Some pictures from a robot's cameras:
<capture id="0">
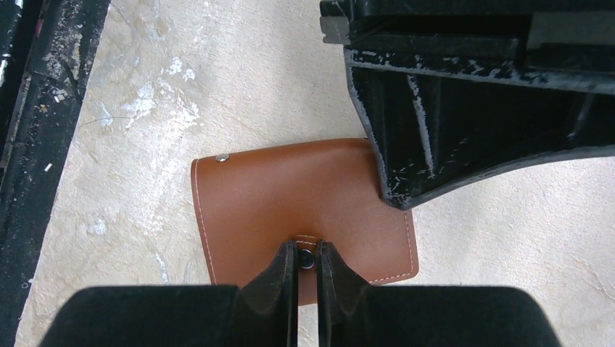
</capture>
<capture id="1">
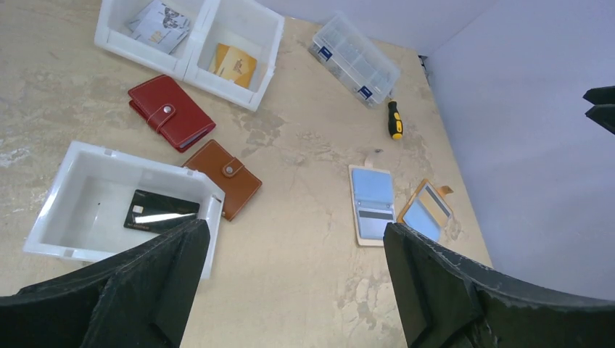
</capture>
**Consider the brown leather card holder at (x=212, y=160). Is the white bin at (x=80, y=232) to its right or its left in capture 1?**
left

